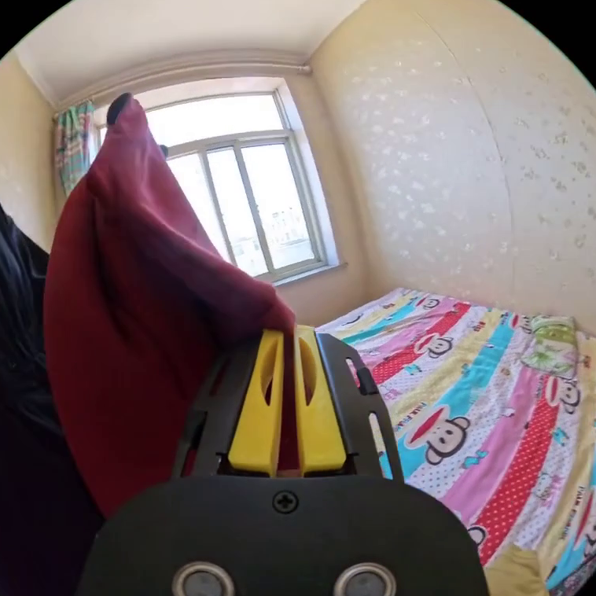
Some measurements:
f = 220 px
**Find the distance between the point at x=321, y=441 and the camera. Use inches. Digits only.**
2.3

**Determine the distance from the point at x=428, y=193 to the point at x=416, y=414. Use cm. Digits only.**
128.0

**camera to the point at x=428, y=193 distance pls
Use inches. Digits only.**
46.7

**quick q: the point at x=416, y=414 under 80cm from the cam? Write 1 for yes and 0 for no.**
1

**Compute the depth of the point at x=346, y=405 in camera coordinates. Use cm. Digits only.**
7.1

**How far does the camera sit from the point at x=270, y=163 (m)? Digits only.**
1.759

